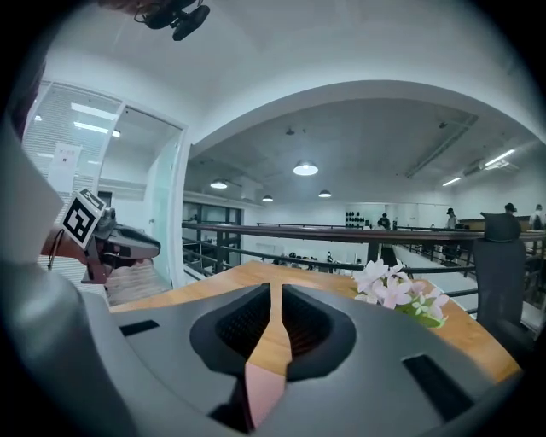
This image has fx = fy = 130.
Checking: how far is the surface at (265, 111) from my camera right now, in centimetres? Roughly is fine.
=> Looks like 111 centimetres.
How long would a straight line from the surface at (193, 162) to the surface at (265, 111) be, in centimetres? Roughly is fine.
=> It's about 446 centimetres.
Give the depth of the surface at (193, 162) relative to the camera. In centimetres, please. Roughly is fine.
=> About 417 centimetres from the camera.
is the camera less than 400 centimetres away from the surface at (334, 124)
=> Yes
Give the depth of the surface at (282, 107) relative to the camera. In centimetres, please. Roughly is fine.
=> Looks like 105 centimetres.
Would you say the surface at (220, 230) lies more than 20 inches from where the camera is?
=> Yes
